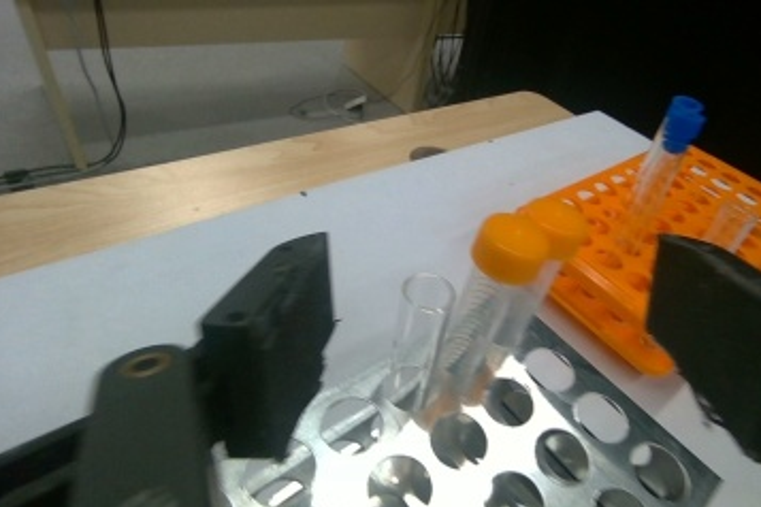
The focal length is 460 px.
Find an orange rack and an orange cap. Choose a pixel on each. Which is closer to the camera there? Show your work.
Orange rack: pixel (602, 286), depth ≈ 25.5 cm
Orange cap: pixel (510, 250), depth ≈ 12.8 cm
Depths: 12.8 < 25.5
Closer to the camera: orange cap
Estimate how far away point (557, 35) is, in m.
1.27
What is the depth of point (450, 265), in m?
0.31
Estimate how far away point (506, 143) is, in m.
0.46
